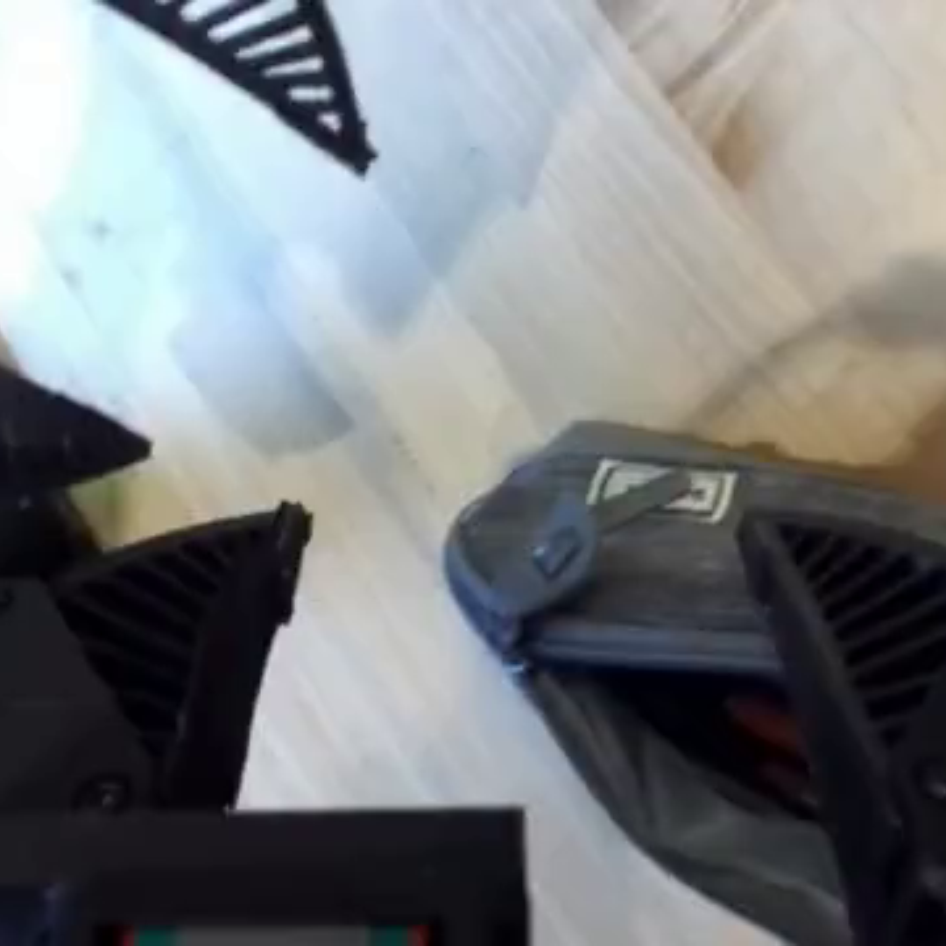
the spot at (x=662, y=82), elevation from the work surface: 0.0 centimeters.
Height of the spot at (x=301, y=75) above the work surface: 9.7 centimeters.
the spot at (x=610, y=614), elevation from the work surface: 9.0 centimeters.
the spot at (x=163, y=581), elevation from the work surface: 19.6 centimeters.
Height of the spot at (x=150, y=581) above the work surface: 19.6 centimeters.
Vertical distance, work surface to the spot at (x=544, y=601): 10.0 centimeters.
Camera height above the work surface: 28.7 centimeters.
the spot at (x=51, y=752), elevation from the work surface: 22.6 centimeters.
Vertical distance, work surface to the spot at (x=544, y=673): 9.3 centimeters.
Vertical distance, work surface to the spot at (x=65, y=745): 22.5 centimeters.
